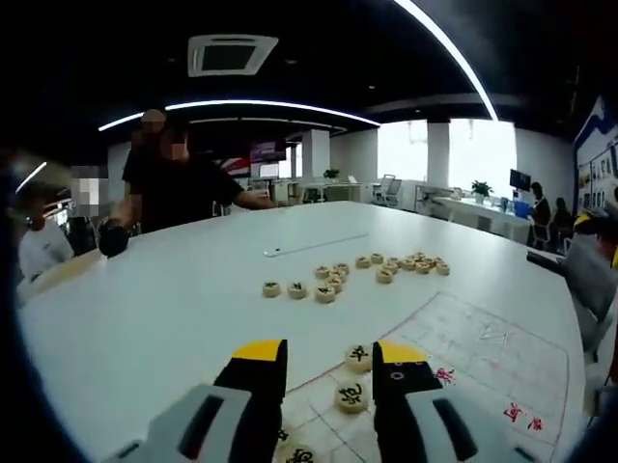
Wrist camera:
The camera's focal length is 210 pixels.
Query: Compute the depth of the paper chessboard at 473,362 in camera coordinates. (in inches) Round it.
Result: Roughly 5 in from the viewpoint.
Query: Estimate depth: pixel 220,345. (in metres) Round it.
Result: 0.18 m, roughly.
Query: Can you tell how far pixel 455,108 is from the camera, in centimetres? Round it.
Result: Roughly 293 cm.
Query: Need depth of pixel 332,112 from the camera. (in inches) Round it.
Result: Looks like 158 in.
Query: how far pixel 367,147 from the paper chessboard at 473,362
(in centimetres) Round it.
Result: roughly 628 cm
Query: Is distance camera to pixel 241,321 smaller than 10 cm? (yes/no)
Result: No.
